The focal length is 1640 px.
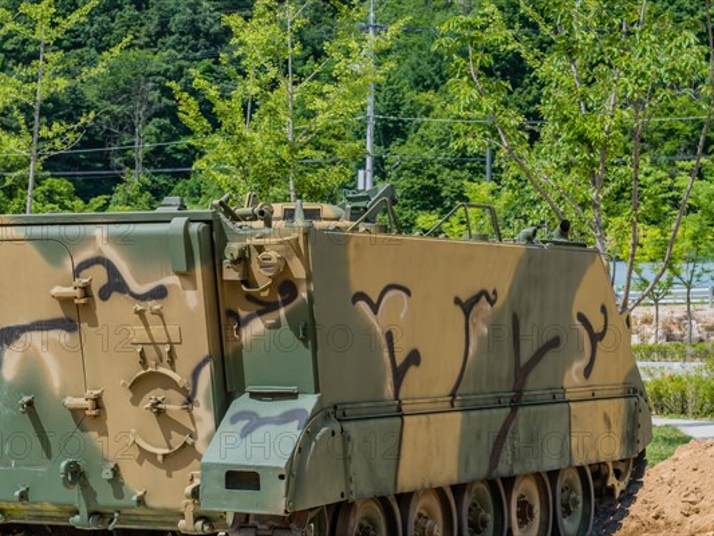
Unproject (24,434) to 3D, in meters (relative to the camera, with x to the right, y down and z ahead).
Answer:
(-2.27, 1.14, 11.17)

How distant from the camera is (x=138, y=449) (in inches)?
425

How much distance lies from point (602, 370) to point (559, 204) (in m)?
7.04

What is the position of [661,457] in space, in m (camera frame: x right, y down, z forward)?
(3.70, 2.30, 19.92)

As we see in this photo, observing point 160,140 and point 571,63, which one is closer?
point 571,63

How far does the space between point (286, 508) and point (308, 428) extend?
588mm

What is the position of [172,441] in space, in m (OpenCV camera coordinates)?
(-1.21, 1.14, 10.71)

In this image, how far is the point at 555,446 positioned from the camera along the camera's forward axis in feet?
45.5

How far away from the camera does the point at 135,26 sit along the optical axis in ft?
223

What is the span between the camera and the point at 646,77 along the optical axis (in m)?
19.2

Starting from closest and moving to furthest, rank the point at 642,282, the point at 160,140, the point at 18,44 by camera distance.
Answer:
1. the point at 642,282
2. the point at 18,44
3. the point at 160,140

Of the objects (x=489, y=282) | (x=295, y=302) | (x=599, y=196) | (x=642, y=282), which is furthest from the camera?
(x=642, y=282)

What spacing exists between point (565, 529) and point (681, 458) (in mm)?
2558

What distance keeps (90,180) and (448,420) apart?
4900cm

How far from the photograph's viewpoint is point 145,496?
10784 millimetres

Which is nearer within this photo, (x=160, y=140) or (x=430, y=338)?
(x=430, y=338)

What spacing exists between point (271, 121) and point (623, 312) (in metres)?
13.6

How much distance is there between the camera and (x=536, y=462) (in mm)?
13537

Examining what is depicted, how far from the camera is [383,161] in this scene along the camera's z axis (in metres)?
60.4

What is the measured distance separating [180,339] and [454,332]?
2594mm

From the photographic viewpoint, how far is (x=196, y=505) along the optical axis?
10481 millimetres

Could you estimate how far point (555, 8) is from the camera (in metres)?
20.0

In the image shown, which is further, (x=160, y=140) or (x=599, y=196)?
(x=160, y=140)
